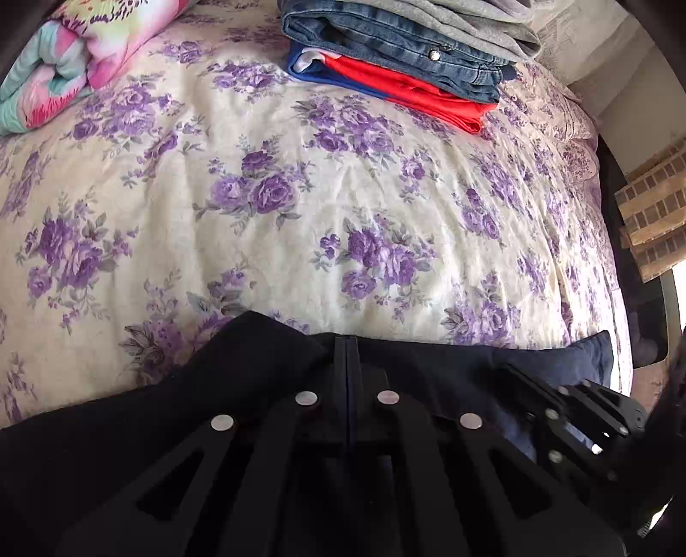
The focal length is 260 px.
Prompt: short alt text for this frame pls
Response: Gripper over dark fabric beside folded clothes

Prompt: From the camera, how far is pixel [315, 80] in millimetres? Return JSON.
Response: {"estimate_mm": 160}

Prompt: How far is pixel [450, 181] beyond pixel [322, 269] as seen from the camera in millimetres? Return JSON.
Response: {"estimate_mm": 56}

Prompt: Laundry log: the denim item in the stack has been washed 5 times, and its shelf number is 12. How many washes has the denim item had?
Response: 5 washes

Prompt: Could you figure out which of the bed at [300, 180] and the spot at [142, 429] is farther away? Return JSON.
Response: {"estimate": "bed"}

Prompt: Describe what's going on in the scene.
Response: A black gripper is positioned over a dark piece of fabric lying on a floral sheet. A stack of folded clothes, including a denim item, sits toward the top of the view. A colourful bundle of soft fabric is in the upper left corner.

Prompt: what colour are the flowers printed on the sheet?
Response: Purple

Prompt: Depth of pixel [193, 302] from the viewer in millimetres? Return JSON.
Response: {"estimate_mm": 96}

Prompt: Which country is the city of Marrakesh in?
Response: Marrakesh is in Morocco.

